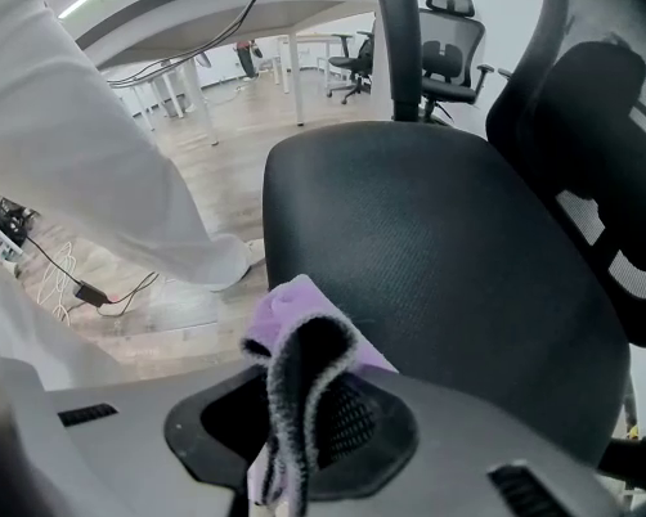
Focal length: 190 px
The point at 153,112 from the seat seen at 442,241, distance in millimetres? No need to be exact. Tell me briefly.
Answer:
Roughly 4840 mm in a straight line.
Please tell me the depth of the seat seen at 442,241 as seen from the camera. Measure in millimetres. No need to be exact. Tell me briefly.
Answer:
Depth: 160 mm.
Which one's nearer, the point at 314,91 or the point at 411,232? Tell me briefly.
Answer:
the point at 411,232
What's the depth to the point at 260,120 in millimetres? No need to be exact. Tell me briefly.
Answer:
Approximately 1483 mm.
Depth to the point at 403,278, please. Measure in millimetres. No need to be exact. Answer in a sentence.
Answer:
The depth is 142 mm.
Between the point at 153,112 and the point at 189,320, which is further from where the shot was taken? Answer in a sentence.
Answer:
I think the point at 153,112.
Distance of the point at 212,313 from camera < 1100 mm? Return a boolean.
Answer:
true
